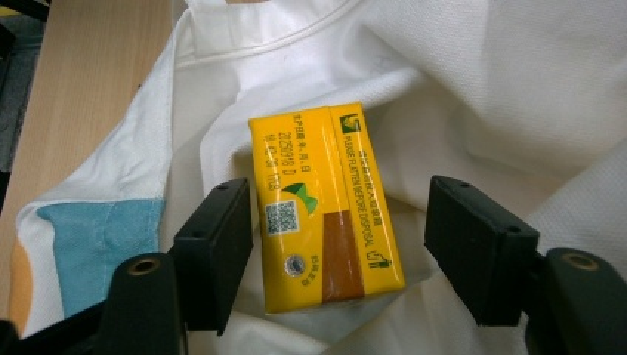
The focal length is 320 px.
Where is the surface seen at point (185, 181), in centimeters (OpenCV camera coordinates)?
(-5.5, 0.2, 13.8)

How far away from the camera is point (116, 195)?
0.129m

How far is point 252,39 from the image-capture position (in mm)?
206

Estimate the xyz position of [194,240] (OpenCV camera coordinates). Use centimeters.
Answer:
(-2.4, 1.3, 6.4)

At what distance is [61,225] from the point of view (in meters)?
0.124

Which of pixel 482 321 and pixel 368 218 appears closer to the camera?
pixel 482 321

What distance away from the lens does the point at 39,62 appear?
0.266m

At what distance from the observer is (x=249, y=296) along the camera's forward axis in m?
0.178

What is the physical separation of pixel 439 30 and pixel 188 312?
5.15 inches

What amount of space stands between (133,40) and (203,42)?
0.129 meters

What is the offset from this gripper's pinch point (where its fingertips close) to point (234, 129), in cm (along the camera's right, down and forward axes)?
(-4.5, -2.9, 3.5)

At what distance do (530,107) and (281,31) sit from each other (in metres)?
0.148

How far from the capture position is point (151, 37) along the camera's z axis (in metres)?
0.269

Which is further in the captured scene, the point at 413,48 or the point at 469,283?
the point at 413,48

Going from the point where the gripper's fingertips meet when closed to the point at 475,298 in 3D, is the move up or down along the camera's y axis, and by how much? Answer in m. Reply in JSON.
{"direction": "down", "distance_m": 0.022}

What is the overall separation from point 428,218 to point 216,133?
0.332 ft

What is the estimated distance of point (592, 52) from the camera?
0.120 metres

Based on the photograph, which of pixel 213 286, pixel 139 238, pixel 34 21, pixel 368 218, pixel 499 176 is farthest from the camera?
pixel 34 21

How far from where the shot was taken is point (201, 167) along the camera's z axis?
0.480ft

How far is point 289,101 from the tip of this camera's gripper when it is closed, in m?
0.078

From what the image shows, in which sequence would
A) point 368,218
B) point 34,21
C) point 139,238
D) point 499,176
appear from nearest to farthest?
point 368,218 → point 139,238 → point 499,176 → point 34,21

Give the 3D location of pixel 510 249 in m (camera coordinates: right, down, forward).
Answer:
(0.041, 0.015, 0.066)

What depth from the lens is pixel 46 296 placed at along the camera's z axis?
132 millimetres

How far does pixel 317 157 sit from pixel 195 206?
68 mm

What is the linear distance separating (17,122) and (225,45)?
123.8 cm

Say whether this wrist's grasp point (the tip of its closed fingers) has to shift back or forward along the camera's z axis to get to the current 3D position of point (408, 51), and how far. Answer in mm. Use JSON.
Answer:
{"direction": "forward", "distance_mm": 26}

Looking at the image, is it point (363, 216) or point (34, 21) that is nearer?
point (363, 216)
